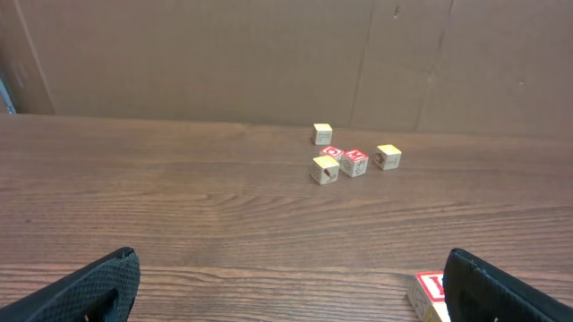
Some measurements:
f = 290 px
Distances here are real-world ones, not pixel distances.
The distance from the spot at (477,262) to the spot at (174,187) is 15.5 in.
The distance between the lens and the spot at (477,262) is 3.1 in.
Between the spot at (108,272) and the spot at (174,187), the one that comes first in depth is the spot at (108,272).
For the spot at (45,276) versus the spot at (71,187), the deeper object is the spot at (71,187).
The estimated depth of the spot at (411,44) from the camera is 21.6 in.
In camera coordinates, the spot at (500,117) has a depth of 24.8 in.
